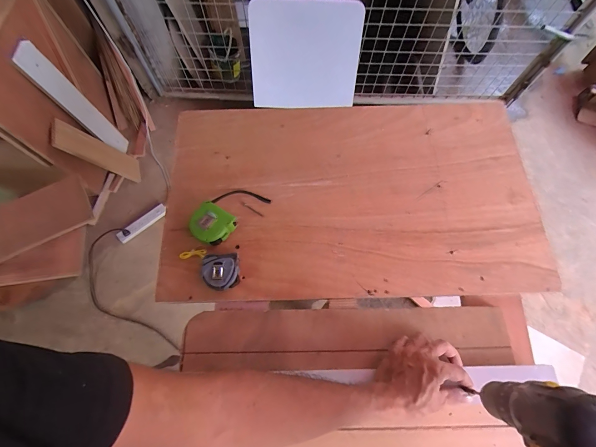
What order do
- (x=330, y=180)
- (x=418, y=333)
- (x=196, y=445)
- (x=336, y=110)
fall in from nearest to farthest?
(x=196, y=445) → (x=418, y=333) → (x=330, y=180) → (x=336, y=110)

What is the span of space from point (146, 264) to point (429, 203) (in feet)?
4.022

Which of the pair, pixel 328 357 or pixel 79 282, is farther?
pixel 79 282

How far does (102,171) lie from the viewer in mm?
1260

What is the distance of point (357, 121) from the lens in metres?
0.668

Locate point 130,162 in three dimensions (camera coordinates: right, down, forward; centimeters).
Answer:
(-74.3, -27.1, 132.7)

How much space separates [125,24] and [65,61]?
227 millimetres

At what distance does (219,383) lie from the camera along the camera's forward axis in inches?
12.16

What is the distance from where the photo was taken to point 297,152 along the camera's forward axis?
2.109ft

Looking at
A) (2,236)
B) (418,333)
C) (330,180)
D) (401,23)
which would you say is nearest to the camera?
(418,333)

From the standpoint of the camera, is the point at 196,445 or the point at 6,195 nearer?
the point at 196,445

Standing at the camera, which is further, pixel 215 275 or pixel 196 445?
pixel 215 275

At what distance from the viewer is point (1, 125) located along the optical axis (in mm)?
879

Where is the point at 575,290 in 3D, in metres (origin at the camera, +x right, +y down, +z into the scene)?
(1.317, 0.320, 1.417)

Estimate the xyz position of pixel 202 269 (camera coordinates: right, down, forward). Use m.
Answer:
(-0.172, 0.082, 0.536)

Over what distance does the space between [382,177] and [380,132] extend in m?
0.108

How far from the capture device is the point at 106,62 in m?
1.102

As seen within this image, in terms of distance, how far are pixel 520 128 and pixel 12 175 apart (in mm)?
2498

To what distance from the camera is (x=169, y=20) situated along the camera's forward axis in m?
1.076

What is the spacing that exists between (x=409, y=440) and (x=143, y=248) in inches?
50.28

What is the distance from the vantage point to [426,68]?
139.7 centimetres

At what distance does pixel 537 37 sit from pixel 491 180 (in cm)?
131.8

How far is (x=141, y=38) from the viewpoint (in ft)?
3.678
